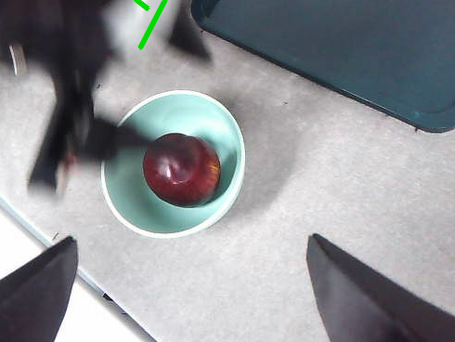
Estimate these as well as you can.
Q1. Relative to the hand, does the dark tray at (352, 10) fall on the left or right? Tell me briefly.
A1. Right, I think.

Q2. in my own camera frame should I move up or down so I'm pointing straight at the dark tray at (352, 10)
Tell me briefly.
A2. Looks like up.

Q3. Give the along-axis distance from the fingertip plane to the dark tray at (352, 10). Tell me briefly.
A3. Roughly 28.5cm ahead of the tips.

